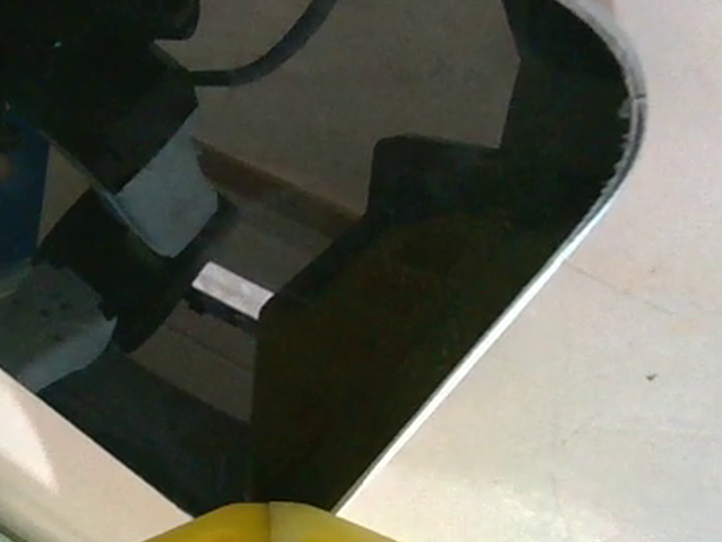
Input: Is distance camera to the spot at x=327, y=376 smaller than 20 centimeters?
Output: Yes.
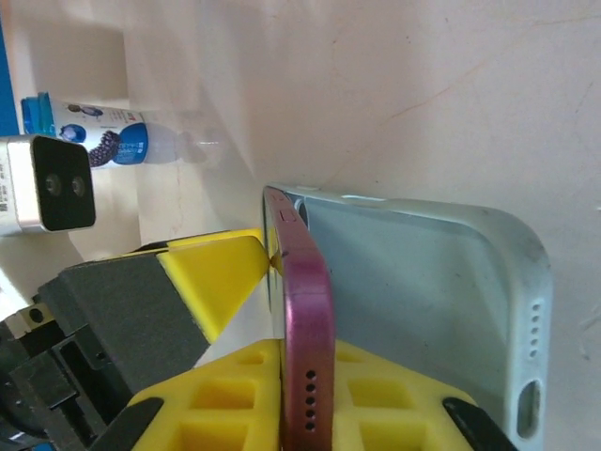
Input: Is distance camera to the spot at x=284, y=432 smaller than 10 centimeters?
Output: Yes.
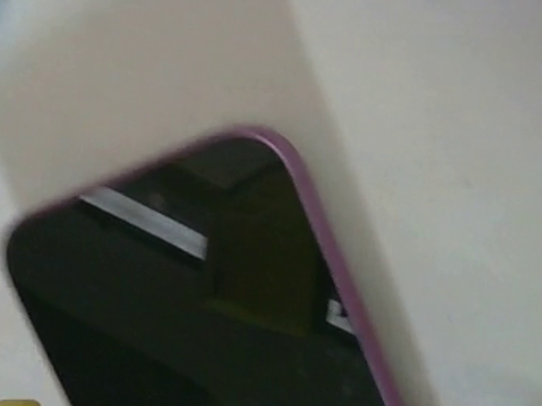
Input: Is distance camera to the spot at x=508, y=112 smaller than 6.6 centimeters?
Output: No.
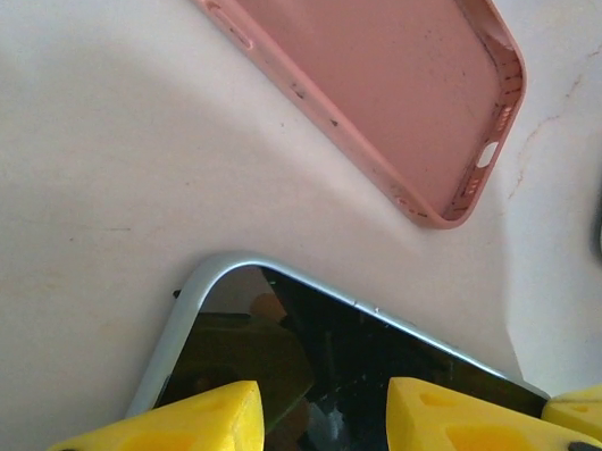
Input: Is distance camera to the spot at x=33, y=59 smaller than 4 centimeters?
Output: No.
